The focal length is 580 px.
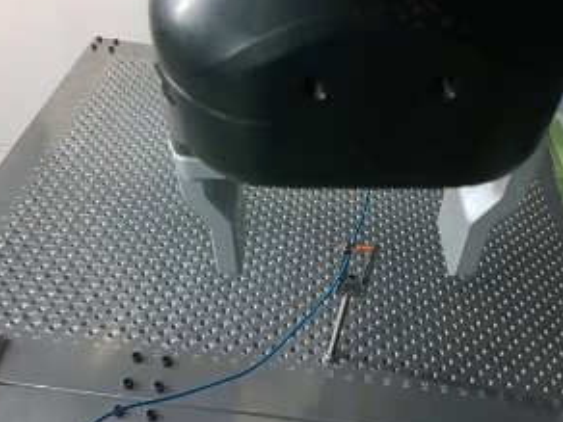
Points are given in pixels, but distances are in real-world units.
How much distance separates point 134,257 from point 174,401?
0.661 feet

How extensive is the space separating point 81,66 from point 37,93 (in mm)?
827

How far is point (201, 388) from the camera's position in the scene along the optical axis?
57.2cm

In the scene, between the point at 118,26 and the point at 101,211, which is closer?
the point at 101,211

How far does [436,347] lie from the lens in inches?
25.14

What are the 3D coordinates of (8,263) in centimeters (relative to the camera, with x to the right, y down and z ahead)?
(-30.6, 5.9, 67.1)

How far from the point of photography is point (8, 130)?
6.084 ft

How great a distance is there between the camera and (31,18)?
62.60 inches

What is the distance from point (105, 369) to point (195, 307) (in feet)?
0.381

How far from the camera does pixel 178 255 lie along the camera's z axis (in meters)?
0.706

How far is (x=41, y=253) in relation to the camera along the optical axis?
27.01 inches

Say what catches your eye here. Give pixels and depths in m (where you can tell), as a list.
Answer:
- clip post [353,272]: 0.572 m
- blue cable [267,357]

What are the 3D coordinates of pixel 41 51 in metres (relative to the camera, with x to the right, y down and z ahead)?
(-0.656, -0.437, 1.654)

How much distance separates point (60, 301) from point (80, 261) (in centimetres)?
6.1

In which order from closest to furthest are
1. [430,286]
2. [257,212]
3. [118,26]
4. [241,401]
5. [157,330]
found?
[241,401] < [157,330] < [430,286] < [257,212] < [118,26]

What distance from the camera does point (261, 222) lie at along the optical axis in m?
0.765

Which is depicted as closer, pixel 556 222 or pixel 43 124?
pixel 556 222

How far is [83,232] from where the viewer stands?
0.720 meters
